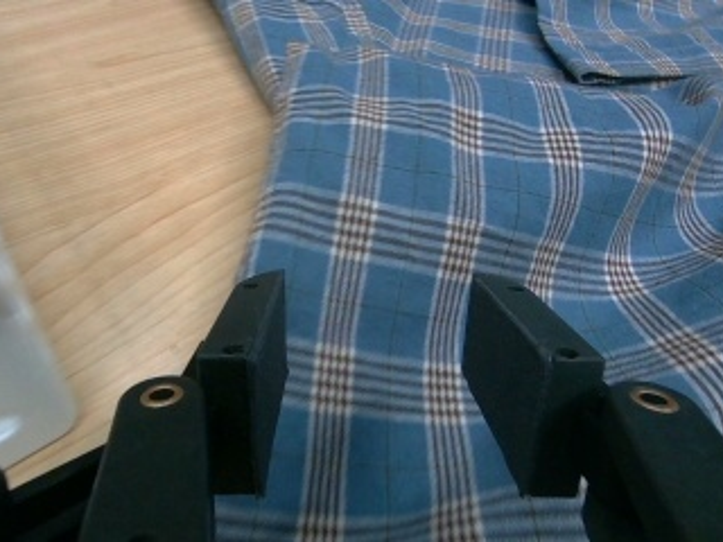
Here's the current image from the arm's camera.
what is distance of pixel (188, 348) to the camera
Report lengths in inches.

Roughly 5.6in from the viewpoint.

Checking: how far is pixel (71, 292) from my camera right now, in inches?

Somewhere near 5.9in.

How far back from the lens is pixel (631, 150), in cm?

Close to 19.8cm.

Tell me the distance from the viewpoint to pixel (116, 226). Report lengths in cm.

The camera is 16.7cm from pixel (116, 226).

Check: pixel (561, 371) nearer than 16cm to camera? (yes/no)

Yes.

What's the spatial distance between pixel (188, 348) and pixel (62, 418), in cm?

3.8cm

